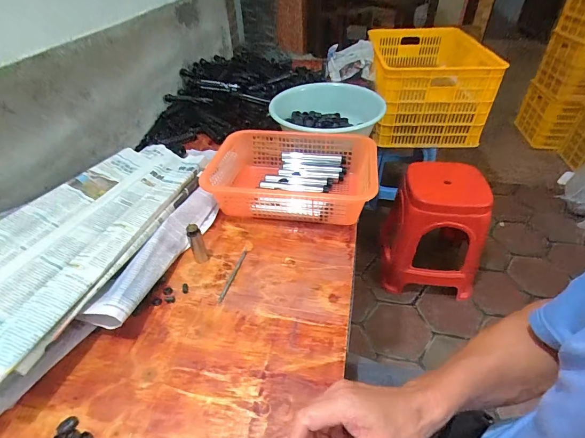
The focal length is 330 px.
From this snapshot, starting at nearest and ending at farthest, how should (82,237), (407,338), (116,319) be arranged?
1. (116,319)
2. (82,237)
3. (407,338)

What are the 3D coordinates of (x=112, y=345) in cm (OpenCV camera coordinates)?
(-25.8, 18.1, 47.1)

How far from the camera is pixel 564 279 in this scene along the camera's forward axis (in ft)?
4.107

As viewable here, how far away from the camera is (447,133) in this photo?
47.33 inches

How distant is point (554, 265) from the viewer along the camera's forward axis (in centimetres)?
129.7

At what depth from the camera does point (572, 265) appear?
127.3 centimetres

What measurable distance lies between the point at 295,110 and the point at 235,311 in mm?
626

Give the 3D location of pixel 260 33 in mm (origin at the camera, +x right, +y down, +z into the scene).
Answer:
(-198, -1139, 2014)

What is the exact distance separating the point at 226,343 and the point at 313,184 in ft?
1.235

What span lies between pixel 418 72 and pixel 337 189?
61.1 centimetres

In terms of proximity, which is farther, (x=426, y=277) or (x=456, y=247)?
(x=456, y=247)

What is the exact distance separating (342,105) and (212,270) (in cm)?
68.4

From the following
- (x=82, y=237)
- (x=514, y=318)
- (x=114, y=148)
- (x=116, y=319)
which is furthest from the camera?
(x=114, y=148)

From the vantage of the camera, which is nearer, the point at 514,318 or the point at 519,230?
the point at 514,318

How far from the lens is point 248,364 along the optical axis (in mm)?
445

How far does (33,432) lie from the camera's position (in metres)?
0.391

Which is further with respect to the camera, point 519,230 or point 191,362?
point 519,230

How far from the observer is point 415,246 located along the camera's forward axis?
114.8 centimetres

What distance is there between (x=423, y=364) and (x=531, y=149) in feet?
4.492

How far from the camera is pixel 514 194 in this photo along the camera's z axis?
5.600ft

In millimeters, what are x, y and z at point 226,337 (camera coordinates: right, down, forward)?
(-96, 172, 477)

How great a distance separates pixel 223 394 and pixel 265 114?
69.8cm

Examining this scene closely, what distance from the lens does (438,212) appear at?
1.047 meters
